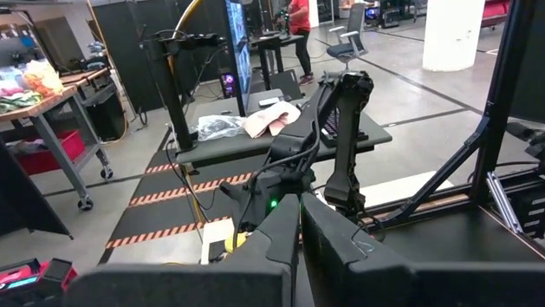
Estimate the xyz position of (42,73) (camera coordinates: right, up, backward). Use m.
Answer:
(-1.982, 0.688, -2.401)

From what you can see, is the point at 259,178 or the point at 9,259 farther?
the point at 9,259

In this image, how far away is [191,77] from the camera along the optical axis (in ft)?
15.169

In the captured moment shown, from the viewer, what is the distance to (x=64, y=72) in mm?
4627

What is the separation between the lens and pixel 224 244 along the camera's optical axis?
2.459 ft

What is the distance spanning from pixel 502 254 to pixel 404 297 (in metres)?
0.784

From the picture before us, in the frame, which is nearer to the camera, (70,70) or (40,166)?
(40,166)

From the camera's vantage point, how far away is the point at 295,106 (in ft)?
3.925

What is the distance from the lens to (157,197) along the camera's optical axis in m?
2.592

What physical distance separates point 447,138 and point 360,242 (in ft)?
10.012

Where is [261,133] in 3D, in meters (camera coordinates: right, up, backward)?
(-0.041, 0.073, -1.022)

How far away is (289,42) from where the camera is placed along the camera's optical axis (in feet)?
12.003

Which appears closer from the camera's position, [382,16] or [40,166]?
[40,166]

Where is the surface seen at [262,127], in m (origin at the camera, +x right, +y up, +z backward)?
(-0.035, 0.092, -1.017)

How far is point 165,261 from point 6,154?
1320mm

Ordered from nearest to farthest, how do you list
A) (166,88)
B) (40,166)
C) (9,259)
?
(166,88) → (9,259) → (40,166)

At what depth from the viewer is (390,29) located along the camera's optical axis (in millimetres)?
6439

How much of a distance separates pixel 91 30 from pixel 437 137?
5.436 m

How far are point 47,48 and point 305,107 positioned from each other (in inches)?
220.22

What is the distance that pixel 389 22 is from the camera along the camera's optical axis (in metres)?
6.198

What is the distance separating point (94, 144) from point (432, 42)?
185.08 inches

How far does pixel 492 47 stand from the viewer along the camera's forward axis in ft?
15.714

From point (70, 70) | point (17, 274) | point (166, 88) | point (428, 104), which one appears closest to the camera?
point (166, 88)
